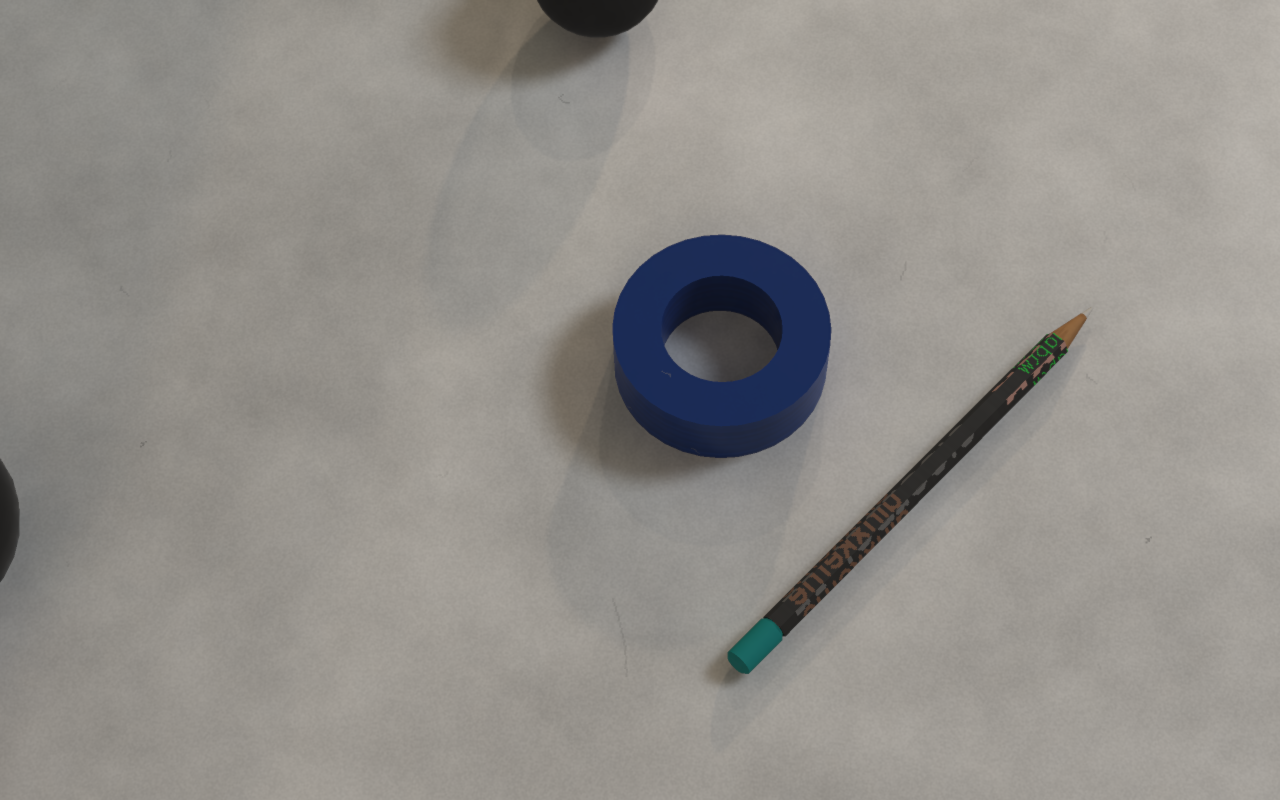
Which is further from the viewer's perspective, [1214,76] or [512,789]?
[1214,76]

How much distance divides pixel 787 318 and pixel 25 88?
0.24m

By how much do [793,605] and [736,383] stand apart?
6.0cm

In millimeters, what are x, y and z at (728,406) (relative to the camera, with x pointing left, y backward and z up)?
(-23, -550, -2)

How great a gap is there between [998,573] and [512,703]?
0.423ft

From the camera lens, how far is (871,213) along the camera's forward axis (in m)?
0.60

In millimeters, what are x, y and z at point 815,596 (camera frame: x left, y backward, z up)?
(-44, -539, -50)

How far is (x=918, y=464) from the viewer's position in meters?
0.56

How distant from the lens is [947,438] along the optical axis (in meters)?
0.56

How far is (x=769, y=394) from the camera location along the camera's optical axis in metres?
0.55

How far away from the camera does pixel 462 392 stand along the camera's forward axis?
1.884ft

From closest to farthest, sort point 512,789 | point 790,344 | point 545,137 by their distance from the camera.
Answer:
1. point 512,789
2. point 790,344
3. point 545,137

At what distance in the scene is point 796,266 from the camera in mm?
569

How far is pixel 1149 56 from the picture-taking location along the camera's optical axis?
621mm

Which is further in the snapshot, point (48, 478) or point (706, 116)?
point (706, 116)

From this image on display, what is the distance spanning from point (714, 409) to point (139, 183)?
0.600 ft

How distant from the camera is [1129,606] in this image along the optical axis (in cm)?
54.4

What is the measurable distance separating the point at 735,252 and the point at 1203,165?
141mm

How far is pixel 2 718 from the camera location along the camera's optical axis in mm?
534

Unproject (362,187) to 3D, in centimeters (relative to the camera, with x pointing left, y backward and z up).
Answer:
(7.9, -60.5, 6.0)

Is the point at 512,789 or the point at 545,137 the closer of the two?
the point at 512,789

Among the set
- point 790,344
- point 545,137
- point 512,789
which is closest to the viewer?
point 512,789

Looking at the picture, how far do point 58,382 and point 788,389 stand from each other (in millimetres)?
198
